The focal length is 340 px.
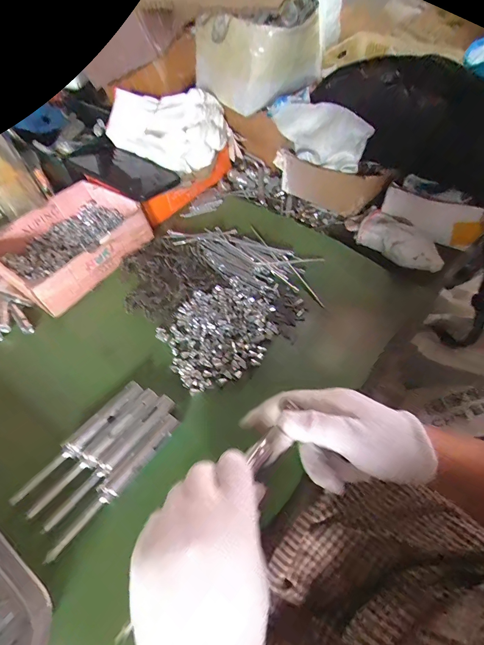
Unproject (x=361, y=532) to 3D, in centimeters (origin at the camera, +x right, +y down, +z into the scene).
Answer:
(13.3, 23.4, 37.4)

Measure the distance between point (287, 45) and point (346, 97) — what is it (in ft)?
0.508

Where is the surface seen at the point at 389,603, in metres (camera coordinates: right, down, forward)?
(0.141, 0.267, 0.319)

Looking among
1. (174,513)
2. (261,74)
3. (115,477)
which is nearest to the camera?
(174,513)

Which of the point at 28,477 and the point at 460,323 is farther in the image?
the point at 460,323

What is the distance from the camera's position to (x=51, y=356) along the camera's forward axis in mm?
393

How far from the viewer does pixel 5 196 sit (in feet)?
1.494

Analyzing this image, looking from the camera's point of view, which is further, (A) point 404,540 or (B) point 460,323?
(B) point 460,323

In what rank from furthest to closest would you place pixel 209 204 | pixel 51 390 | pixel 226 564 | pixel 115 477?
pixel 209 204, pixel 51 390, pixel 115 477, pixel 226 564

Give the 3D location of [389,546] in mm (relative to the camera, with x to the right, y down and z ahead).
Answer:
(161, 243, 364)

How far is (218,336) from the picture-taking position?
385 mm

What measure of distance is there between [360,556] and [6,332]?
0.486m

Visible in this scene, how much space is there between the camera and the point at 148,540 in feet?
0.679

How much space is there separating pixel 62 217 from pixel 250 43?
339 mm

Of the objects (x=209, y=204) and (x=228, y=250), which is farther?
(x=209, y=204)

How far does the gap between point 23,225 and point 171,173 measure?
0.705 ft

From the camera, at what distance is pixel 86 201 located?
50.9cm

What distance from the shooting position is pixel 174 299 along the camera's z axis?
1.366 feet

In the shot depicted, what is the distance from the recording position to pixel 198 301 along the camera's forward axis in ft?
1.360

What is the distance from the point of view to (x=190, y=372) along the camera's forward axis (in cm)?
36.3

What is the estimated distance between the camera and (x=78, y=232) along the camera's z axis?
1.598 feet

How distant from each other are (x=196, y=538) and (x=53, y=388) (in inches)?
10.23

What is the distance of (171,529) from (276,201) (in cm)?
46.1
